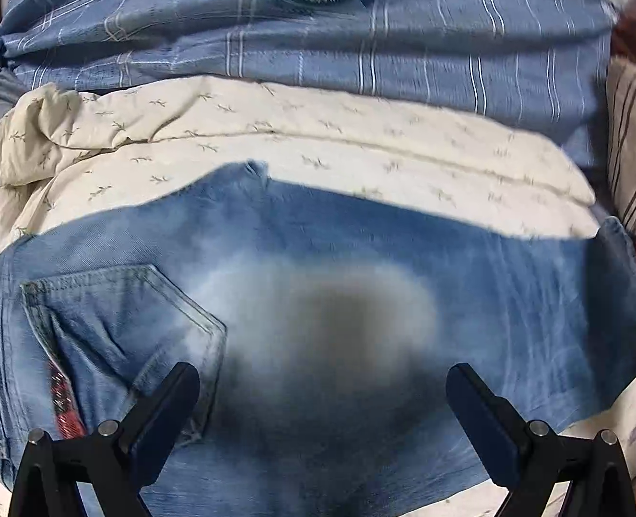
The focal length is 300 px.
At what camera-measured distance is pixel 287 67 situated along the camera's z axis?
0.287 m

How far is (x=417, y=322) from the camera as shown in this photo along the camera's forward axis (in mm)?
161

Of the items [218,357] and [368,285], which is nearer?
[218,357]

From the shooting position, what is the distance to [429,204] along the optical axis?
0.220 meters

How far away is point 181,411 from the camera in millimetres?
84

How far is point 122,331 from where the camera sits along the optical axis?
12.8cm

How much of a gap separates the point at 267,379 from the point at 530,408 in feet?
0.552

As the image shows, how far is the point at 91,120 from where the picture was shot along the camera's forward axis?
23.8 centimetres

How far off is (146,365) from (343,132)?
248 mm

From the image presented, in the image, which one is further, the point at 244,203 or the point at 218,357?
the point at 244,203

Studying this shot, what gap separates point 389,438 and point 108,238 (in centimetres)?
19.5

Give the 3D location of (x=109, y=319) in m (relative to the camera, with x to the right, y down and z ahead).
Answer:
(-0.114, 0.031, 0.128)

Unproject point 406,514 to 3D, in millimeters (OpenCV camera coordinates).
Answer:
(48, 136, 108)

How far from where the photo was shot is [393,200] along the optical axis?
0.716ft

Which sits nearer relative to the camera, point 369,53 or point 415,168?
point 415,168

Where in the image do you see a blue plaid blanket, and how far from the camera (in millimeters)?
[321,47], 277 millimeters

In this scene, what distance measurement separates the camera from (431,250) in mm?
185

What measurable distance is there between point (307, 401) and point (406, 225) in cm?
12.7

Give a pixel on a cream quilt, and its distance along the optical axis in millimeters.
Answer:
(272,142), 250 millimeters
